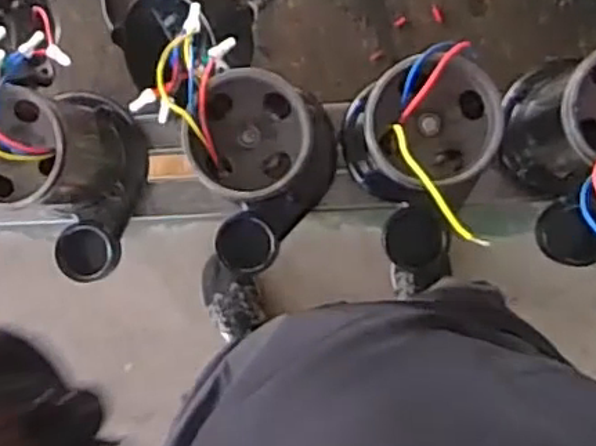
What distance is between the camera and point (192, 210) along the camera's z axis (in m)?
0.729

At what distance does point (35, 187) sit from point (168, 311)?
0.978m

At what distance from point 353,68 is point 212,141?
21.7cm

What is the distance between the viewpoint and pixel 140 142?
70.4cm

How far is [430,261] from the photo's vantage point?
1452 millimetres

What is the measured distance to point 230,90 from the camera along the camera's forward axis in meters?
0.548

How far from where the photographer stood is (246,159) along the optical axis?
548mm

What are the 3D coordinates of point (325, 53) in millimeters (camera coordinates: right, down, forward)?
(23, -156, 713)

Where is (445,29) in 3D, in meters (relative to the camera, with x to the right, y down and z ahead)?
(0.131, -0.175, 0.713)

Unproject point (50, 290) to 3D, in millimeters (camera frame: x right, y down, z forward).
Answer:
(-497, 135, 1496)

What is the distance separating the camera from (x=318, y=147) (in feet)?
2.260

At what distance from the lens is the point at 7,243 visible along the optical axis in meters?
1.480

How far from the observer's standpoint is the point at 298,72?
71.7 cm

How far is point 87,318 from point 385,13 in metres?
1.016

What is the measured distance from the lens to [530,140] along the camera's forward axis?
26.49 inches

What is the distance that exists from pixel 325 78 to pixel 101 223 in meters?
0.246

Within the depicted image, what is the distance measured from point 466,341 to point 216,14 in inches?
12.16
